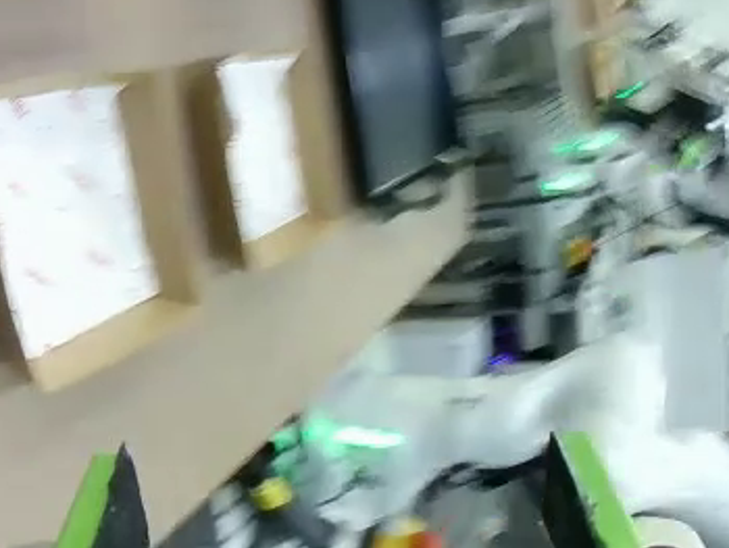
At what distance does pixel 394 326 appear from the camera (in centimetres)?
240.6

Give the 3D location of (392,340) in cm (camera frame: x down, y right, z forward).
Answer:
(20.9, 8.7, 235.5)

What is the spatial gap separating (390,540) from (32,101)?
836 millimetres

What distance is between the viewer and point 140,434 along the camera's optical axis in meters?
0.433

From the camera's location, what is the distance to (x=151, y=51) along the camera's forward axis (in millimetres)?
443

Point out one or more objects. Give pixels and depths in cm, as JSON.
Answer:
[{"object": "boxes", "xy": [65, 219], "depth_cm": 38.3}]

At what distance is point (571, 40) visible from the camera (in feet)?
7.140

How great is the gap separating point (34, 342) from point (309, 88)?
0.346 meters

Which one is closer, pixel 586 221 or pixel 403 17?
pixel 403 17

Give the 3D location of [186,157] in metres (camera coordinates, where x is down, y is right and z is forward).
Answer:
(-0.074, -0.116, 0.476)

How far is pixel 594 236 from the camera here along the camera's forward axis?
8.839 ft

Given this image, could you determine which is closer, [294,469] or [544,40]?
[294,469]

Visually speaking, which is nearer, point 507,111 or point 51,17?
point 51,17

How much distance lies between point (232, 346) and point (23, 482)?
0.198 metres

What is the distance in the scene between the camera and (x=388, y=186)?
75.5 cm

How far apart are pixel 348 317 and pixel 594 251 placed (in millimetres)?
2163

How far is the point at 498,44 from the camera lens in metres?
2.332

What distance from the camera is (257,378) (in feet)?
1.799
